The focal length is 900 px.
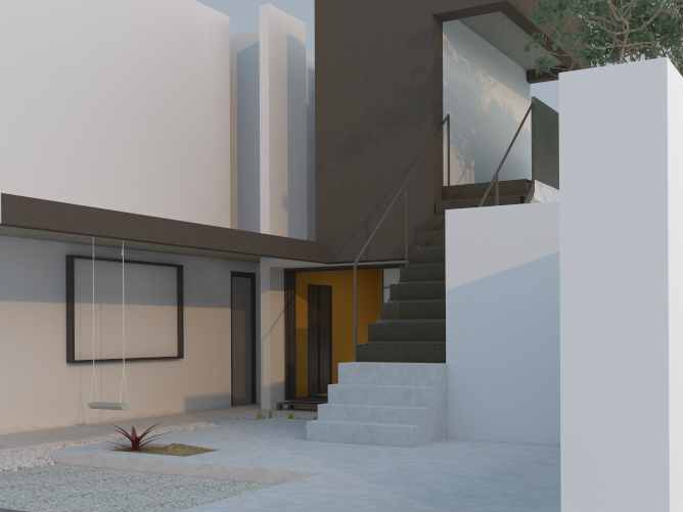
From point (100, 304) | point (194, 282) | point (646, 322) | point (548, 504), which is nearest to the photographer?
point (646, 322)

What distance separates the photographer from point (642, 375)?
12.8 feet

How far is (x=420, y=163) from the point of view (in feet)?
37.6

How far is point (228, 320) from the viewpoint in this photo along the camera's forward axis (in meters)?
13.4

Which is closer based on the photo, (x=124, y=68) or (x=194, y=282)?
(x=124, y=68)

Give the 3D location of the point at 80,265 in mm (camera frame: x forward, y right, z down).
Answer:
(11014, -3137, 120)

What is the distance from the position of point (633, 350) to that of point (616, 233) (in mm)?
527

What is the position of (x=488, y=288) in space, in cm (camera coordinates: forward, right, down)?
(860, 141, 31)

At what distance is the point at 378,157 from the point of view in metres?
11.8

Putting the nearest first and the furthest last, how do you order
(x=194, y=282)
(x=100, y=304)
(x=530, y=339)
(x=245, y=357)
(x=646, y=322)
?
(x=646, y=322) → (x=530, y=339) → (x=100, y=304) → (x=194, y=282) → (x=245, y=357)

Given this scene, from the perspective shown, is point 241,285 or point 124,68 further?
point 241,285

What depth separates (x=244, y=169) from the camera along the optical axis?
14.3 metres

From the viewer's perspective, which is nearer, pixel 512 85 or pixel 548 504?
pixel 548 504

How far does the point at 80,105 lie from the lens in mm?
11210

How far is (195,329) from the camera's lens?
12.8 m

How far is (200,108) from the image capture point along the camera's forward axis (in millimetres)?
13142

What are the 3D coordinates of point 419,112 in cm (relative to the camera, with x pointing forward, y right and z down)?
(1153, 99, -179)

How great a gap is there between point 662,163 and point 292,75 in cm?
1027

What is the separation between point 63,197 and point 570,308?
319 inches

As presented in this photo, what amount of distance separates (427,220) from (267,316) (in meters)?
3.08

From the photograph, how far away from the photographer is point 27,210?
315 inches

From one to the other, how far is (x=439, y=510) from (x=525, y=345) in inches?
136

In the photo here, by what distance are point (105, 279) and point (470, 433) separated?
17.1 ft
